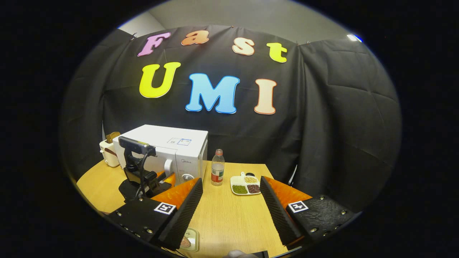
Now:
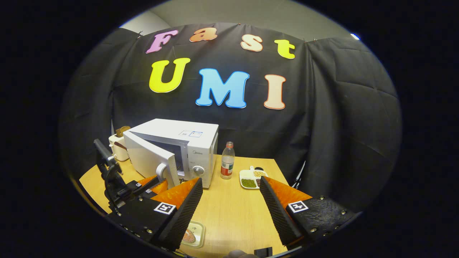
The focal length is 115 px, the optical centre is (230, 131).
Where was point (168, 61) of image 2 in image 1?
[158, 65]
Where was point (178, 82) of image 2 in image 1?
[168, 87]
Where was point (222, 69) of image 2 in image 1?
[213, 74]
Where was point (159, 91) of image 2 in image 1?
[149, 97]
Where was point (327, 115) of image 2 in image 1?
[318, 119]
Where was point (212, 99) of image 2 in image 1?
[202, 104]
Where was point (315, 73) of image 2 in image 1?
[307, 77]
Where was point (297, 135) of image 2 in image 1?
[288, 139]
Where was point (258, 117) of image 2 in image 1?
[248, 122]
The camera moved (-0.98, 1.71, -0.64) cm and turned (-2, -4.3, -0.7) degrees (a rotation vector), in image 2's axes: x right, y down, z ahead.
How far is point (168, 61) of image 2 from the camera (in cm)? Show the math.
In image 1: (158, 65)
Lens distortion: too large to triangulate
Depth by eye ~ 61.7 cm
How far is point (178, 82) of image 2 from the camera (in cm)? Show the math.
In image 1: (168, 87)
Lens distortion: too large to triangulate
Depth by eye ~ 66.8 cm
